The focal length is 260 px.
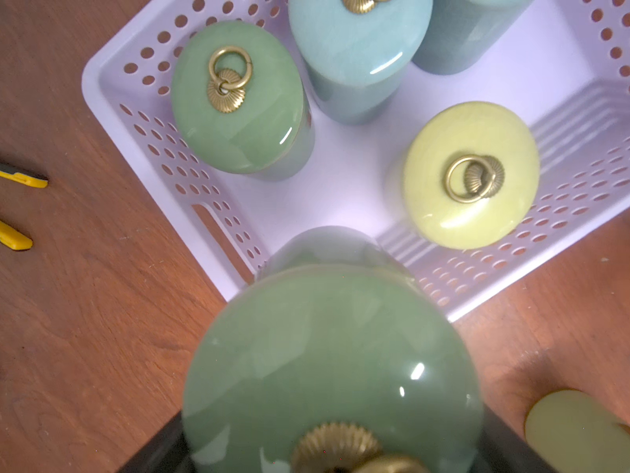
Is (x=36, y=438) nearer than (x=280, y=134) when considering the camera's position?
No

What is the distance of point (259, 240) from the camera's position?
0.255 meters

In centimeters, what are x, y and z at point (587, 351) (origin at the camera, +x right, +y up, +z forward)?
(26.3, -10.4, 23.3)

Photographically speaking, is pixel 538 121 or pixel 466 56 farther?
pixel 538 121

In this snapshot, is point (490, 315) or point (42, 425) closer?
point (490, 315)

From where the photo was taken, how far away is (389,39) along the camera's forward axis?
144 millimetres

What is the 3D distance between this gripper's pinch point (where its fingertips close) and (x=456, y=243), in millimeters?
112

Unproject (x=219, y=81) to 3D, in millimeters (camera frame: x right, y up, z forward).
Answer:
(-52, 80, 152)

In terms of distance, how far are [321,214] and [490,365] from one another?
0.712 ft

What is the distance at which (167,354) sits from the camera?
28.9cm

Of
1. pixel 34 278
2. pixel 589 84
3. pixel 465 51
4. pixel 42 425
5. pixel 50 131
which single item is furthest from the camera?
pixel 42 425

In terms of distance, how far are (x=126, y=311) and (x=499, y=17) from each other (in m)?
0.385

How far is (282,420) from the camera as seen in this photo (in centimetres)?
5.6

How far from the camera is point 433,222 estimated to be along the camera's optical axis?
155mm

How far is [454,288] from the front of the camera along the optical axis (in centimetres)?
18.3

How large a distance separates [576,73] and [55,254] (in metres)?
0.509

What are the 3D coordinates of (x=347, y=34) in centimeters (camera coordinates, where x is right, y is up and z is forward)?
(1.9, 10.4, 14.7)

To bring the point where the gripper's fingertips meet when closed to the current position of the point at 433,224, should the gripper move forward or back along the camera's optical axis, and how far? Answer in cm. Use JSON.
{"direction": "forward", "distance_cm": 6.1}

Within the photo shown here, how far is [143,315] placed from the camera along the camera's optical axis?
28.7 cm

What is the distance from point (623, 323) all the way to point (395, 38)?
0.315 m

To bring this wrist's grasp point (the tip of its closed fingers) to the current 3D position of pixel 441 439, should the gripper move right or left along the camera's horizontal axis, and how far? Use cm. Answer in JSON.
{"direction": "right", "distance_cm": 2.0}

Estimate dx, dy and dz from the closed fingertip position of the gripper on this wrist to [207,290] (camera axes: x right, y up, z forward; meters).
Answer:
(-0.114, 0.001, 0.181)

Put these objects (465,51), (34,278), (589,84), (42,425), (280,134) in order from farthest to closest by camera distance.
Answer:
1. (42,425)
2. (34,278)
3. (589,84)
4. (465,51)
5. (280,134)

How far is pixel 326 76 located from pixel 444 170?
0.086m

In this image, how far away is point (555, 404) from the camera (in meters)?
0.229

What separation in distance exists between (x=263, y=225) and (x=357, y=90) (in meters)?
0.143

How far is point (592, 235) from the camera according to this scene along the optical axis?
220mm
